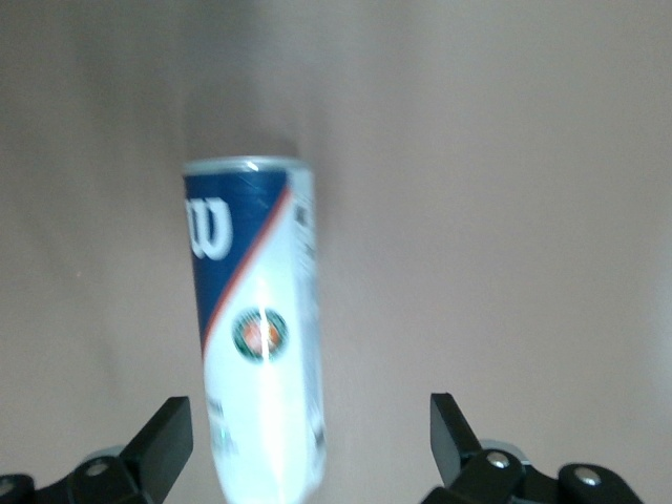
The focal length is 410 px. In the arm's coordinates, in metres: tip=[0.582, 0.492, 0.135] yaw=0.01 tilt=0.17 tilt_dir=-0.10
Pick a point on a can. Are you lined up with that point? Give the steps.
Can: pixel (250, 209)
Spot straight below the gripper: (301, 360)
Offset right in the image ≈ -0.022 m
Offset up in the image ≈ 0.076 m
Image right, in the arm's axes = (cos(yaw), sin(yaw)) = (cos(0.01), sin(0.01)) = (1.000, 0.010)
Image up, in the arm's axes = (-sin(yaw), cos(yaw)) = (-0.010, 1.000)
Move = offset right × image right + offset up × image up = -0.022 × (1.000, 0.010) + 0.076 × (-0.010, 1.000) = (-0.023, 0.076) m
Goal = tip + move = (0.582, 0.492) + (-0.023, 0.076) = (0.559, 0.568) m
Distance to move = √((-0.023)² + 0.076²) = 0.079 m
Lined up (within 0.02 m)? 0.079 ≥ 0.02, so no
